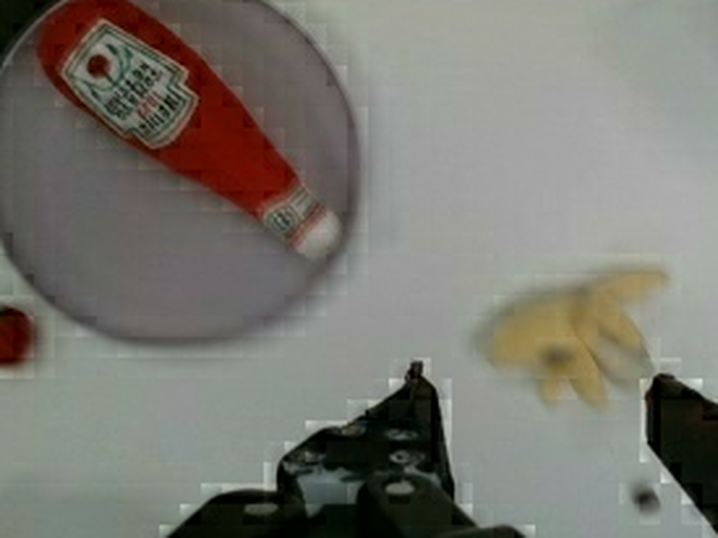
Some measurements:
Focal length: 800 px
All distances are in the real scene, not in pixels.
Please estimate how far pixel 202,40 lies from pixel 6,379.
10.4 in
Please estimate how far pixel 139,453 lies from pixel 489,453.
9.5 in
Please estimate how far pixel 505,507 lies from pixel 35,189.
15.1 in
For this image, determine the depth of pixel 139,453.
22.0 in
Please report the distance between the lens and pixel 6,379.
21.8 in
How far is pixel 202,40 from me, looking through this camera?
21.4 in
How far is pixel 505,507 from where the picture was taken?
21.9 in
